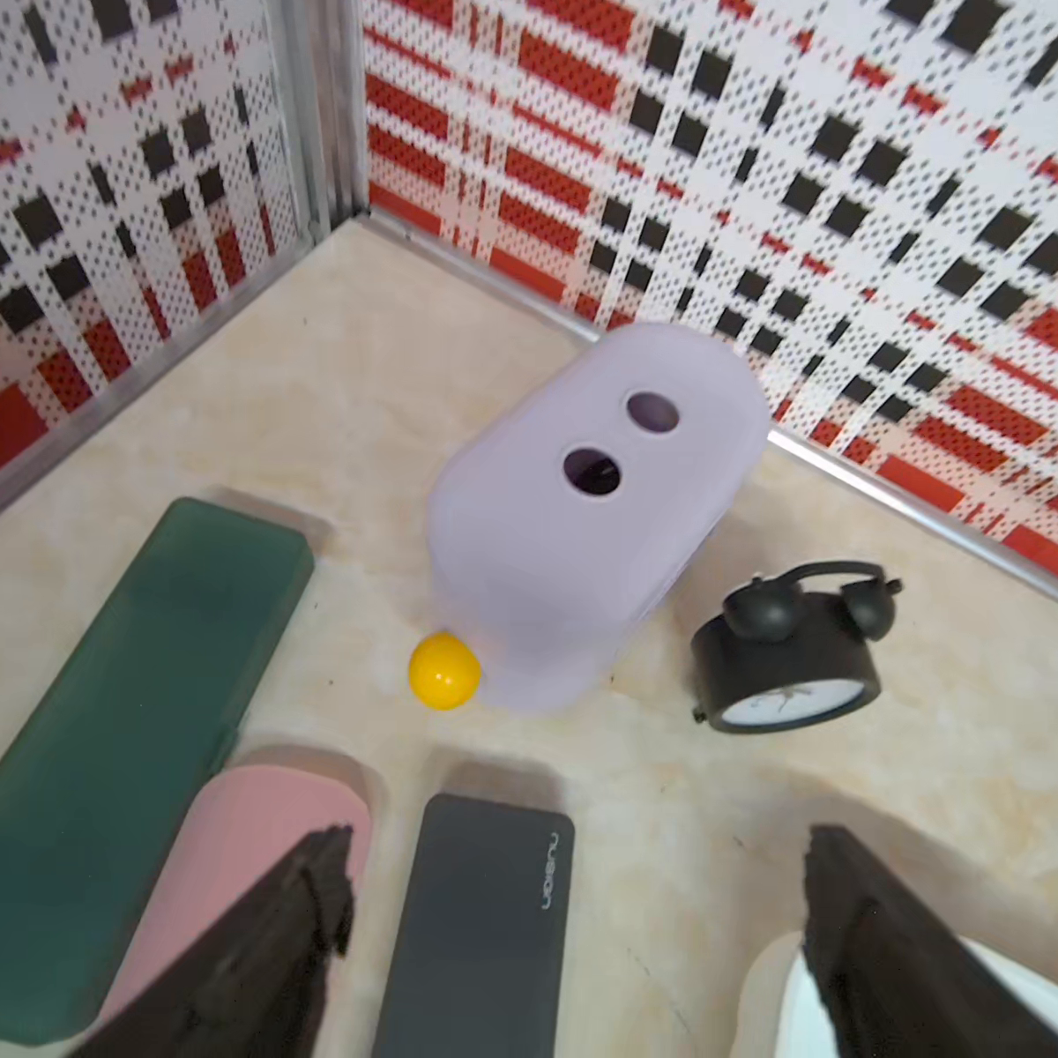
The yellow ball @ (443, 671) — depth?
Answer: Maybe 24.6 centimetres.
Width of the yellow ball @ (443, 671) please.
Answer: That'd be about 3.0 centimetres.
